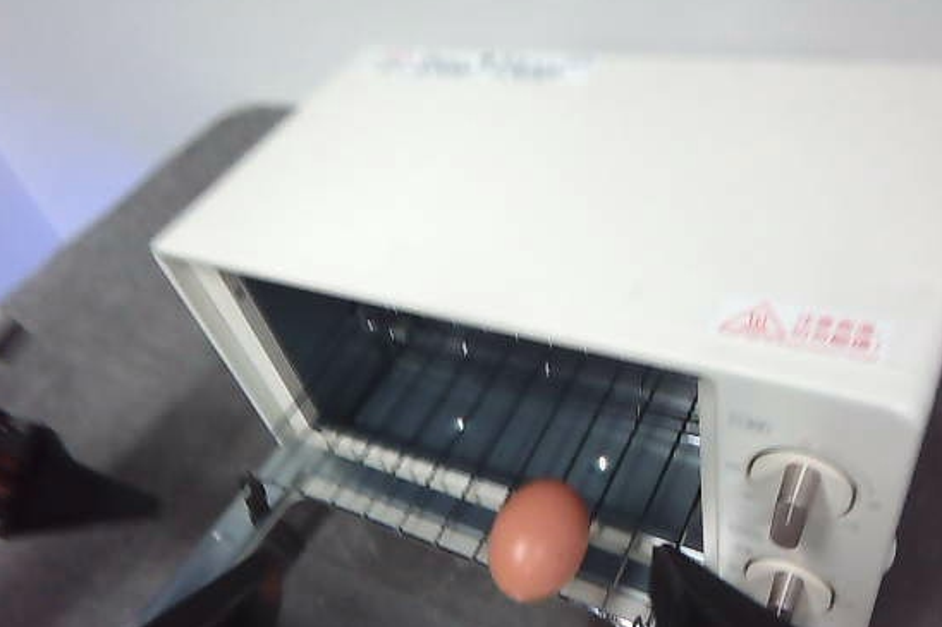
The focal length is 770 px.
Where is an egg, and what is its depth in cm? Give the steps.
Pixel: (540, 529)
Edge pixels: (534, 601), (543, 479)
Size in the image = √((543 - 534)² + (601 - 479)²) = 122 px
Physical size ≈ 6.0 cm
Distance from the camera = focal length × physical size / size in the image = 770 × 6.0 / 122 = 37.9 cm
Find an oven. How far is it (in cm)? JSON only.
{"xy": [659, 284], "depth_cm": 29.9}
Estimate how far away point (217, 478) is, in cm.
56.3
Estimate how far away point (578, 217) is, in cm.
34.0
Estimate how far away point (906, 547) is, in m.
0.416
